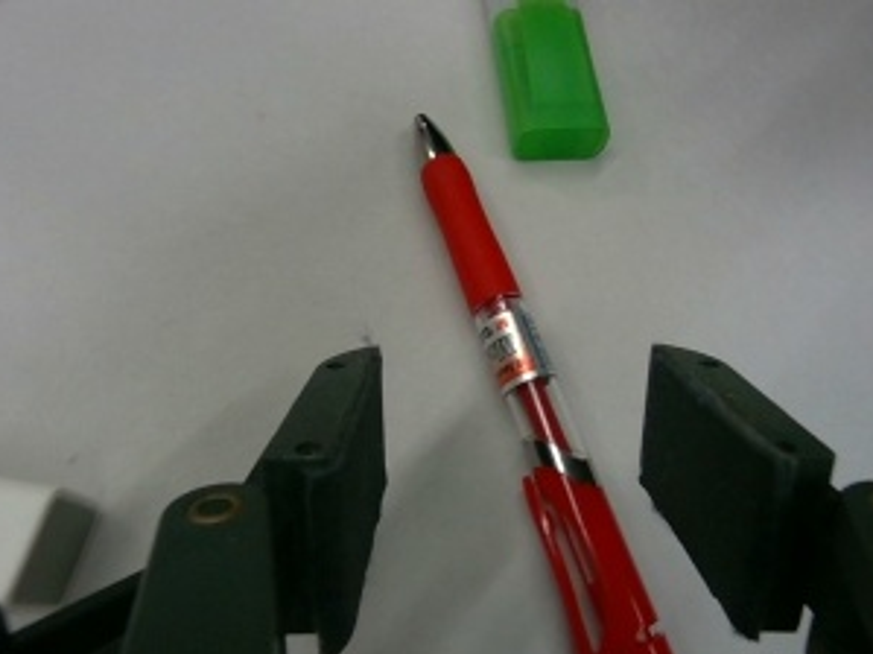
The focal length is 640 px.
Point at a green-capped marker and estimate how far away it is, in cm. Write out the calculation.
Position in the image: (553, 94)
Edges: (504, 85), (593, 70)
Span in the image = √((593 - 504)² + (85 - 70)²) = 90 px
True span ≈ 2.2 cm
Depth = focal length · true span / span in the image = 640 · 2.2 / 90 = 15.6 cm
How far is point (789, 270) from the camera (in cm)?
15.6
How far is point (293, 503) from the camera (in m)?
0.069
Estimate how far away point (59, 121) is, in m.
0.156
